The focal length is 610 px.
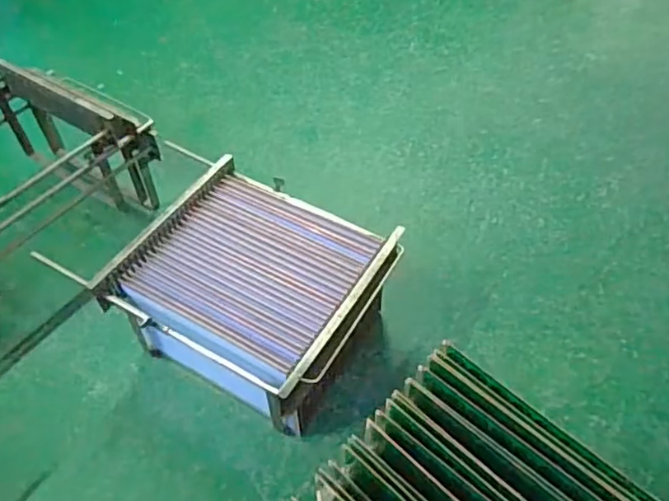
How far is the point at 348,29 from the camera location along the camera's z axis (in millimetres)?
2280

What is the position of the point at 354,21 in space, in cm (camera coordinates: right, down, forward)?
(7.7, -87.6, 232.5)

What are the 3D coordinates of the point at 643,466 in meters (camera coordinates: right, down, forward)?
(0.589, 0.412, 1.160)

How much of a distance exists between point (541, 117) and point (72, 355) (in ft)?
4.864

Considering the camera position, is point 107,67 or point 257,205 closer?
point 257,205

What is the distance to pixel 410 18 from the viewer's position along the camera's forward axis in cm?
232.1

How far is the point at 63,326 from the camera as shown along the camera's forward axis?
1.350m

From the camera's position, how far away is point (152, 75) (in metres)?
1.968

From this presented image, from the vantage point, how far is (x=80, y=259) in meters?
1.530

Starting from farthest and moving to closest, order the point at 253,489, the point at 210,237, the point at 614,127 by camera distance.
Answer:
the point at 614,127 → the point at 210,237 → the point at 253,489

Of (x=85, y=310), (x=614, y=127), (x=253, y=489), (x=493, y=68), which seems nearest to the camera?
(x=253, y=489)

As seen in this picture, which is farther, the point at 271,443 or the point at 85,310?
the point at 85,310

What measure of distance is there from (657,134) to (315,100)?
3.434 feet

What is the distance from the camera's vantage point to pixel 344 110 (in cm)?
188.9

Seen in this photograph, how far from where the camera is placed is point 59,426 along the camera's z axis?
119.3 cm

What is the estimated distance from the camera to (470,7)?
238.6 centimetres

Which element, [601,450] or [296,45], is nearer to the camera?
[601,450]

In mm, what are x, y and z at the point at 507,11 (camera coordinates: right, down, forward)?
(673, -926, 2363)

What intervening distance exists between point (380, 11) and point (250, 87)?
0.726 meters

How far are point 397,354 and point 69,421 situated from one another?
0.671 metres

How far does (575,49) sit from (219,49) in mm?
1281

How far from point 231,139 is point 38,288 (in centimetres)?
68.1

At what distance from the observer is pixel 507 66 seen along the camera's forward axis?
2104 millimetres
